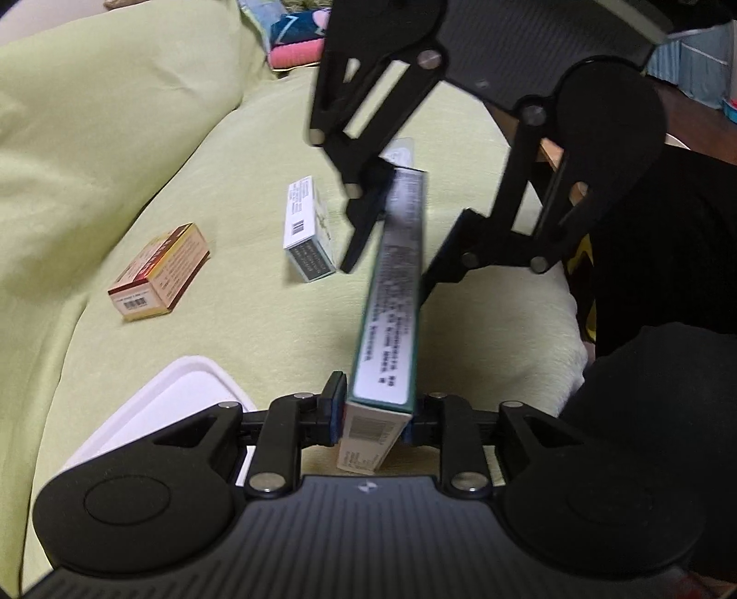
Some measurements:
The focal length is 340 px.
As for the point at x=223, y=173 and the point at x=231, y=129, the farther away is the point at x=231, y=129.
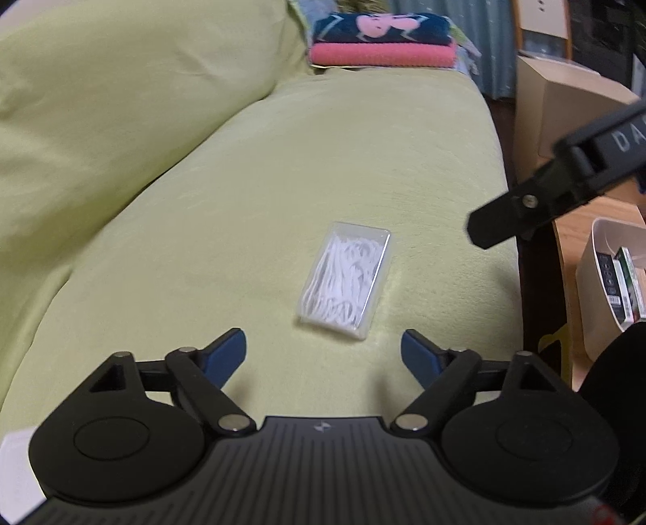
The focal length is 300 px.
As for the point at x=575, y=266 and the point at x=530, y=75, the farther away is the point at x=530, y=75.
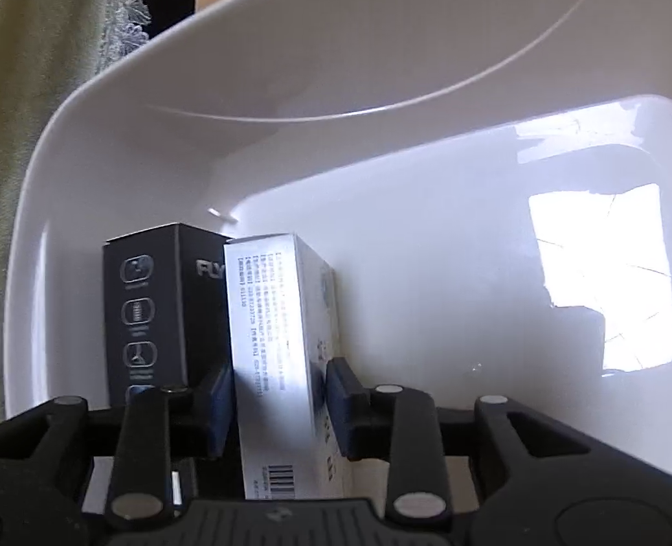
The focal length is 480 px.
As for the point at x=393, y=99 and the point at x=281, y=333, the farther away is the point at x=393, y=99.
